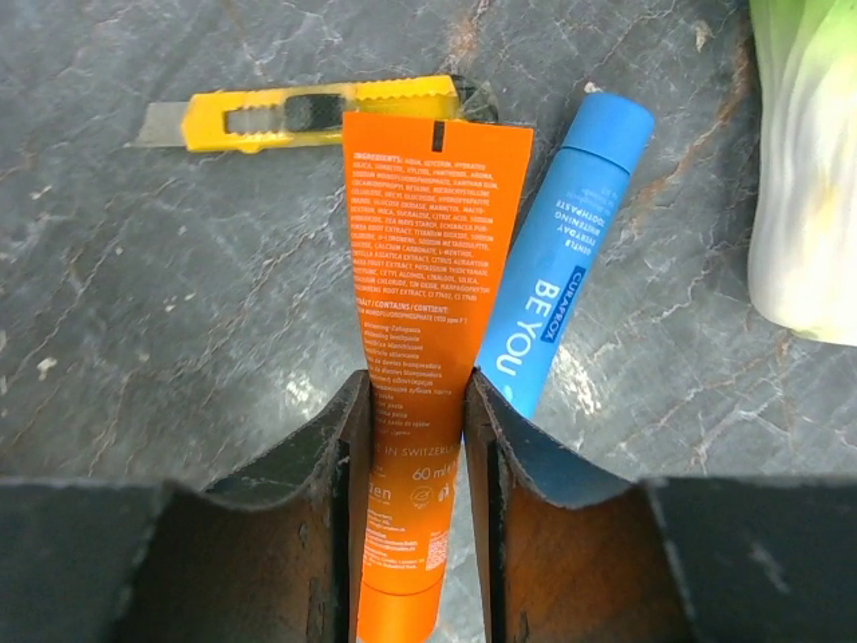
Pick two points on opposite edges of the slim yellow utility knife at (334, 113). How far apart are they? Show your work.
Physical size ~ 15.0 cm
Endpoints: (141, 128), (495, 102)
Size in pixels = sqrt((495 - 141)**2 + (128 - 102)**2) = 355 px
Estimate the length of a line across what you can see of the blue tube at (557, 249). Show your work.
Physical size ~ 2.9 cm
Endpoints: (520, 234), (591, 264)
Size in pixels = sqrt((591 - 520)**2 + (264 - 234)**2) = 77 px
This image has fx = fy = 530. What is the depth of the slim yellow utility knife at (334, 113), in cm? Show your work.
Depth = focal length * physical size / size in pixels = 530 * 15.0 / 355 = 22.4 cm
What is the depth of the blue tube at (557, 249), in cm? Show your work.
Depth = focal length * physical size / size in pixels = 530 * 2.9 / 77 = 20.0 cm
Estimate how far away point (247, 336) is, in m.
0.230
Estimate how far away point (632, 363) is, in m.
0.226
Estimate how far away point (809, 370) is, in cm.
22.3
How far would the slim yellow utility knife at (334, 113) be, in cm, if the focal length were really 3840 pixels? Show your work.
Depth = focal length * physical size / size in pixels = 3840 * 15.0 / 355 = 162.3 cm
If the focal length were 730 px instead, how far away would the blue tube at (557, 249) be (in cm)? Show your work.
Depth = focal length * physical size / size in pixels = 730 * 2.9 / 77 = 27.5 cm
